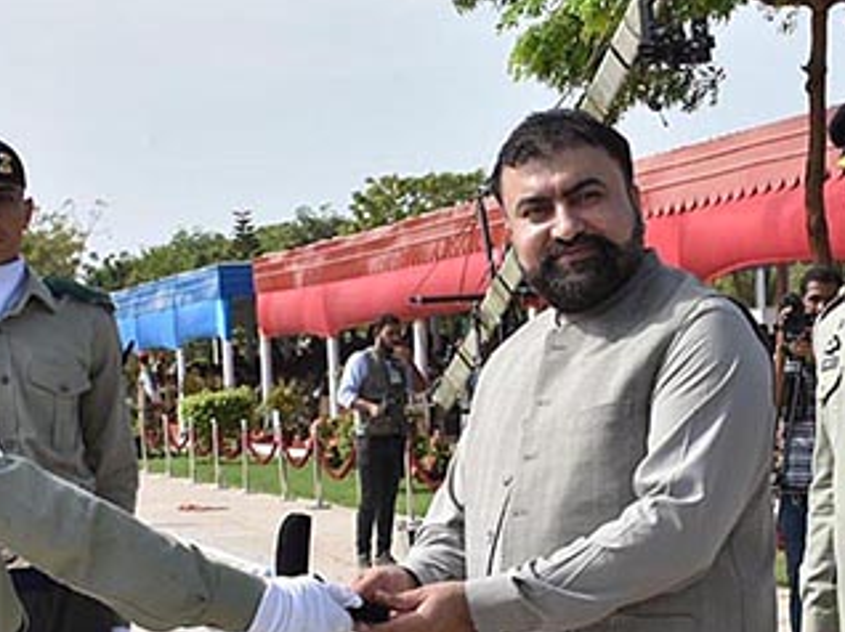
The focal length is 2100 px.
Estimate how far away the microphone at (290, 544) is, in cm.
353.9
